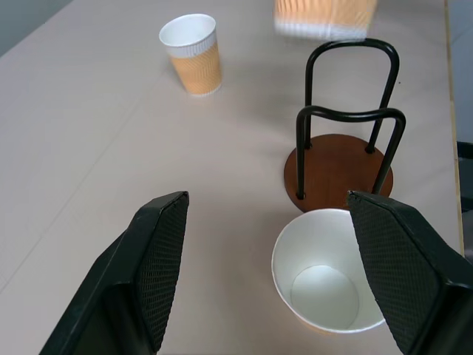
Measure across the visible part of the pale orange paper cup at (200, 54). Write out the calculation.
Real size ≈ 6.0 cm
Edges: (170, 58), (218, 52)
Apparent size = √((218 - 170)² + (58 - 52)²) = 48 px
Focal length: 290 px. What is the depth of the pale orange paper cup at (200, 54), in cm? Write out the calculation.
Distance from the camera = focal length × real size / apparent size = 290 × 6.0 / 48 = 36.2 cm
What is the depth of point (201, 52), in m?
0.353
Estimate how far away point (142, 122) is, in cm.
39.2
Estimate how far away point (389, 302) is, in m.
0.076
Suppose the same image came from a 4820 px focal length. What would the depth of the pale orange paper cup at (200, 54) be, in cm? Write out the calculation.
Distance from the camera = focal length × real size / apparent size = 4820 × 6.0 / 48 = 602.5 cm
